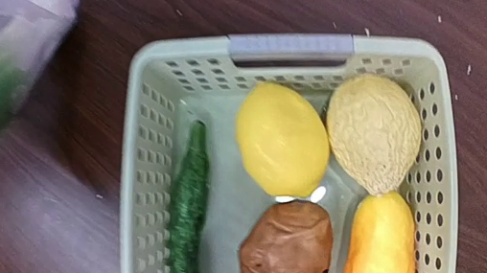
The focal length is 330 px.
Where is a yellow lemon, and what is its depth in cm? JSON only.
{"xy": [281, 138], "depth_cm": 21.4}
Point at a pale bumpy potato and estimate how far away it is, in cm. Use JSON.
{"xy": [374, 130], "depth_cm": 19.4}
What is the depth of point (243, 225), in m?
0.257
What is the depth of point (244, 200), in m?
0.260
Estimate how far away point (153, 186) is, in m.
0.229
